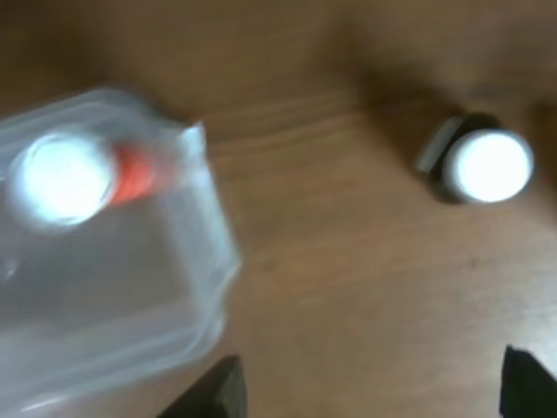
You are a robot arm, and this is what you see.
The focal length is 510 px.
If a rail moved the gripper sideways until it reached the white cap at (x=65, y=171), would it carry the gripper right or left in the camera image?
left
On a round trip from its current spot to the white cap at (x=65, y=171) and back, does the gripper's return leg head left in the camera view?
no
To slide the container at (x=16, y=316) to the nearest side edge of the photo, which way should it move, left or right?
left
